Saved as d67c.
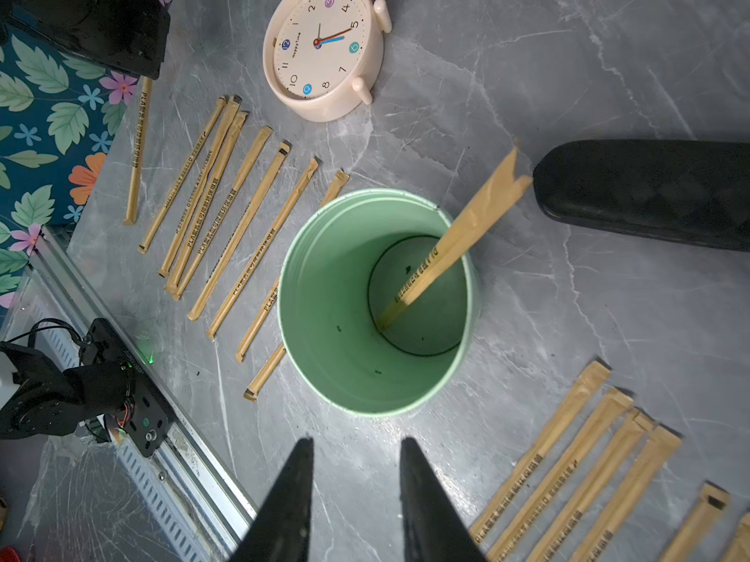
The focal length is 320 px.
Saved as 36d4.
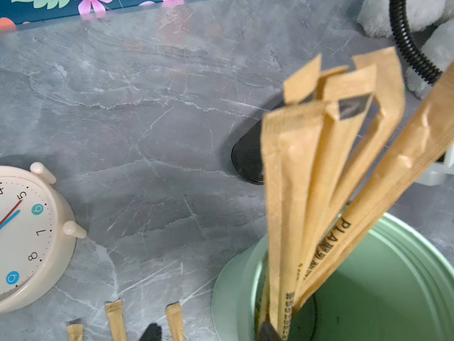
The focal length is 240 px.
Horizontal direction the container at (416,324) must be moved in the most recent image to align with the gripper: left.
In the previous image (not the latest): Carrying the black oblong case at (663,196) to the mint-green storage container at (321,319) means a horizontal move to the left in the frame.
